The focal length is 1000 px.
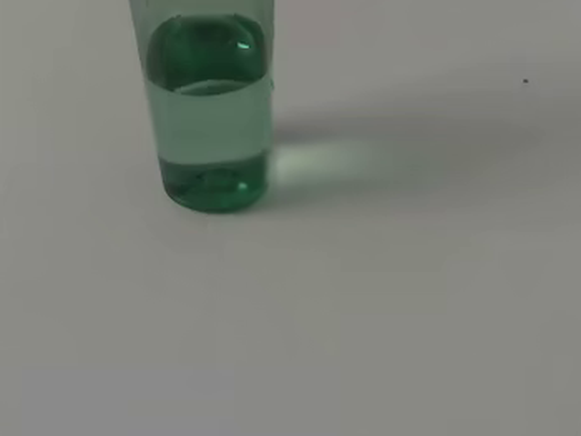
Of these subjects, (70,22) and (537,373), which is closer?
(537,373)

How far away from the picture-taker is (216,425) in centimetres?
41.5

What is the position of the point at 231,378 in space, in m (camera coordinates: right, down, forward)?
(-0.026, 0.070, 0.431)

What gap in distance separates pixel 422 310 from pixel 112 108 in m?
0.216

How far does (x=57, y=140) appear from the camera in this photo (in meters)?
0.539

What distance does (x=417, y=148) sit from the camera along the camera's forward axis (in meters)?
0.531

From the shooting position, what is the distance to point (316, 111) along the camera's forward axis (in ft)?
1.815

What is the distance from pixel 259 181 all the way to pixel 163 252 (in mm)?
60

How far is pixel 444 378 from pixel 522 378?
32mm

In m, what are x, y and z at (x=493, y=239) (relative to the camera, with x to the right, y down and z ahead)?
(0.097, 0.010, 0.486)

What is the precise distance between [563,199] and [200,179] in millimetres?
179

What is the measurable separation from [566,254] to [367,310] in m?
0.100

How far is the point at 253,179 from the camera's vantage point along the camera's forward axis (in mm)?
493

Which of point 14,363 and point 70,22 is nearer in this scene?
point 14,363

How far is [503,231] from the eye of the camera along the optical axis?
490 millimetres

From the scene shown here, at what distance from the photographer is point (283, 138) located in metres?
0.539

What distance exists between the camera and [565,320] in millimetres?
453

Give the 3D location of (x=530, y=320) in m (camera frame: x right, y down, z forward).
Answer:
(0.106, 0.046, 0.453)

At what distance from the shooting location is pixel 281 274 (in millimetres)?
472

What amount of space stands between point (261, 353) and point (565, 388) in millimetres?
129
